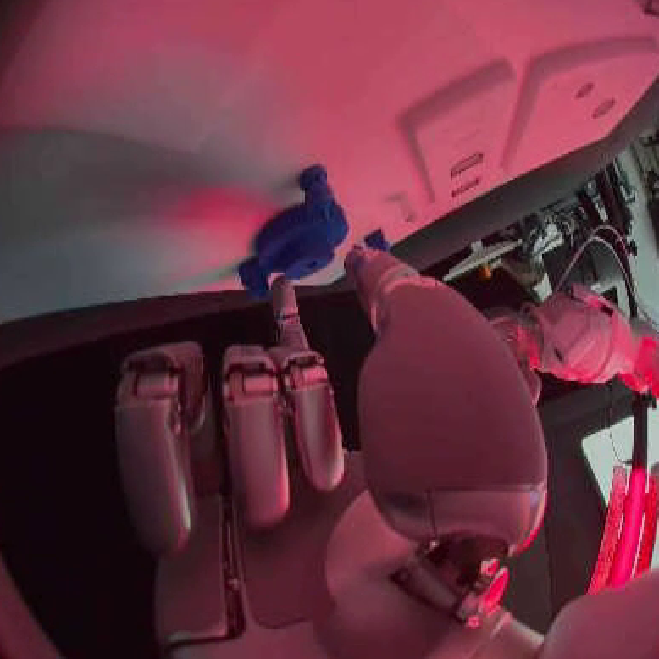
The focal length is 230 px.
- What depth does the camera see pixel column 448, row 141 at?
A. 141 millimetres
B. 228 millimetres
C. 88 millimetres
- C
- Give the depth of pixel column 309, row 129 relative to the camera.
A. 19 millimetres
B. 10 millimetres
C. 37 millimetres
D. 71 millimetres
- D
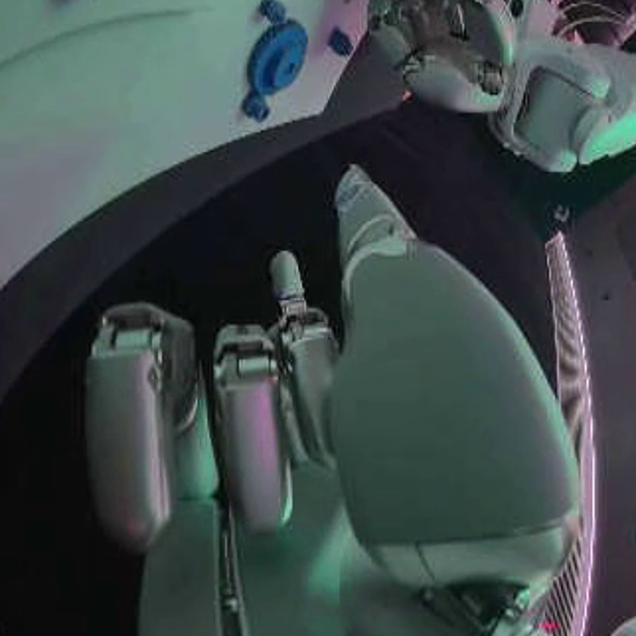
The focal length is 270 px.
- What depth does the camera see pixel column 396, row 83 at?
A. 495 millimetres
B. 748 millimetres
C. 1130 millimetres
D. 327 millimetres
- A
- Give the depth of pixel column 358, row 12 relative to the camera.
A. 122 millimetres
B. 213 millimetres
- B
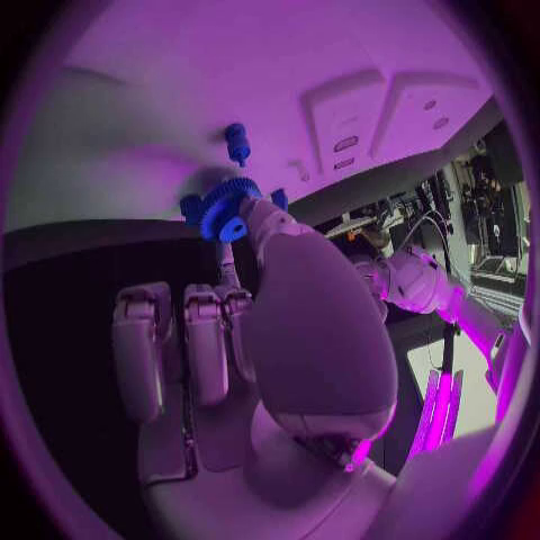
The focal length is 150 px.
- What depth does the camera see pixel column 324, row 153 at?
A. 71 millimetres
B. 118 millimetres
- B
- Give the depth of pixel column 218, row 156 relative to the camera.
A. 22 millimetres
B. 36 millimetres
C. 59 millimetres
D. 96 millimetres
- D
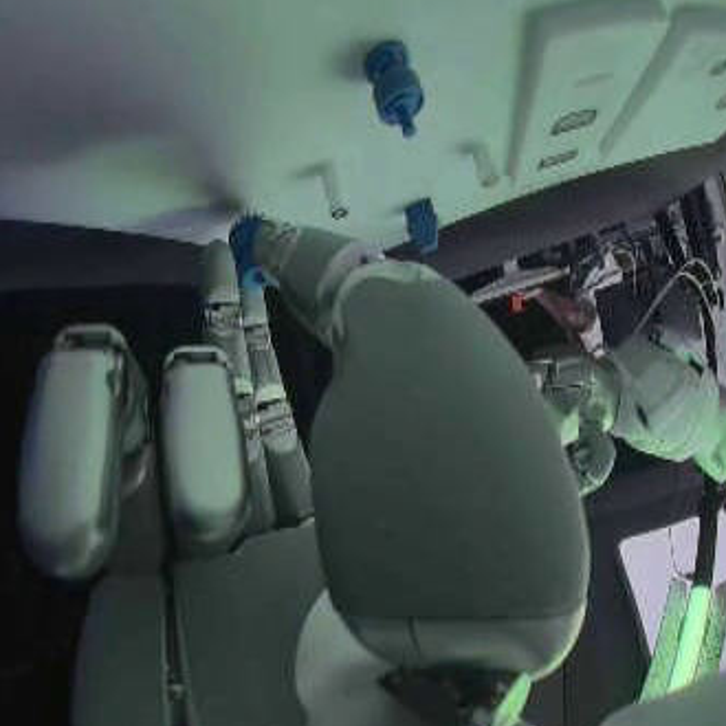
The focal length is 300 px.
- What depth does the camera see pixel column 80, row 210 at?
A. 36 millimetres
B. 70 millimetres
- B
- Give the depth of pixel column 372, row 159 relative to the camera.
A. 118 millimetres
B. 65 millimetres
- A
